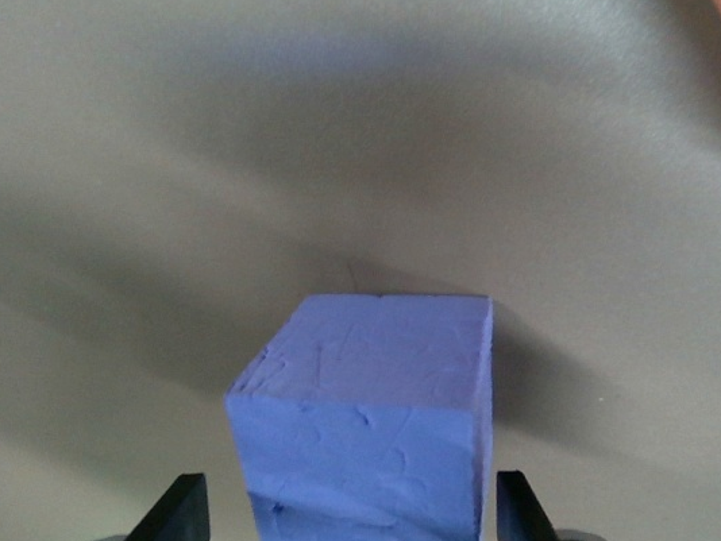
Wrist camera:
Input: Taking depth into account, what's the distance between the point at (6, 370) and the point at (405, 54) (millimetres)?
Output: Around 217 millimetres, point to point.
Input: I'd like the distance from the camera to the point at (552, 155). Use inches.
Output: I'd say 5.4 inches.
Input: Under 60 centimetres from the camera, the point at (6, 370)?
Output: Yes
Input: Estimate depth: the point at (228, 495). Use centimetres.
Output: Its depth is about 22.7 centimetres.
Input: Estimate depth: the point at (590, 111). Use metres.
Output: I'd say 0.132 metres.
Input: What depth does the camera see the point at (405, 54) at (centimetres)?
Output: I'd estimate 13.9 centimetres.
